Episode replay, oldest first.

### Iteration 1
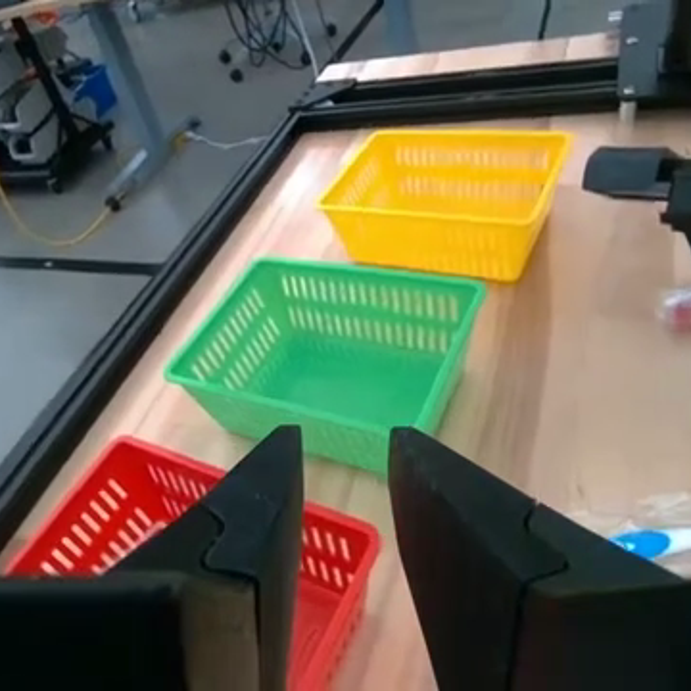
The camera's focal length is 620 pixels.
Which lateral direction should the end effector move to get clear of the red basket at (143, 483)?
right
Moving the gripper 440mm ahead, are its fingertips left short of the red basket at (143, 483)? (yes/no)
no

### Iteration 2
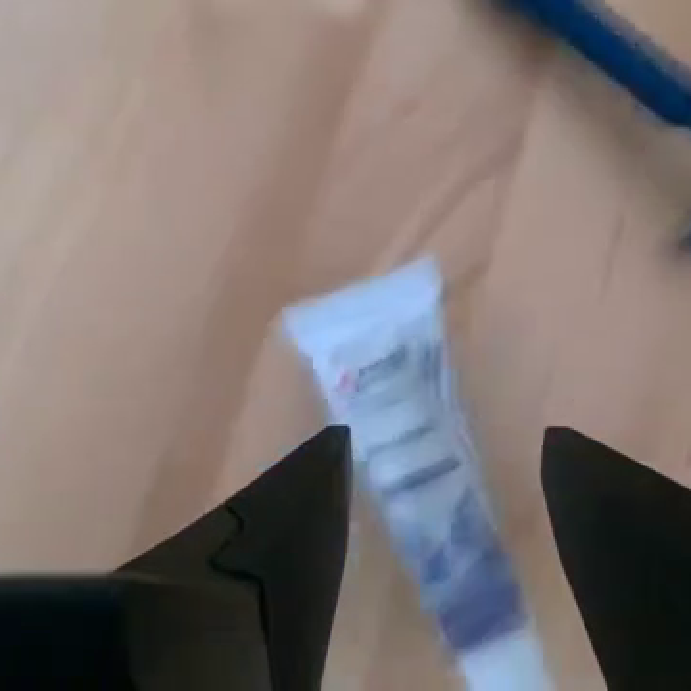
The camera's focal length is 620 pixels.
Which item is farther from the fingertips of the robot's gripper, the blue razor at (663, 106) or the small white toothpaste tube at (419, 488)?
blue razor

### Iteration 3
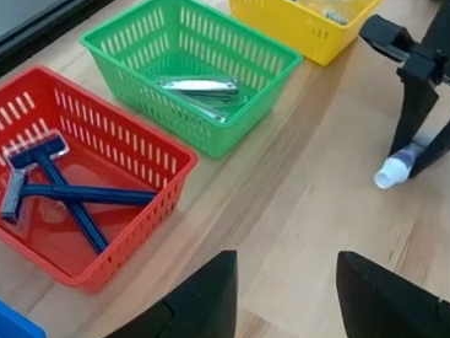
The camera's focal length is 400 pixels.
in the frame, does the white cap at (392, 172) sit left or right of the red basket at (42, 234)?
right
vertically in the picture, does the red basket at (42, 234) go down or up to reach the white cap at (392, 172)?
up
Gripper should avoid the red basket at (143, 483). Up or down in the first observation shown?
up
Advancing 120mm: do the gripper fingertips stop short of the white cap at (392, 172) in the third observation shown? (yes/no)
yes
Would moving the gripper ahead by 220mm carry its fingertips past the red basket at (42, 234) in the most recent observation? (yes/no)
yes
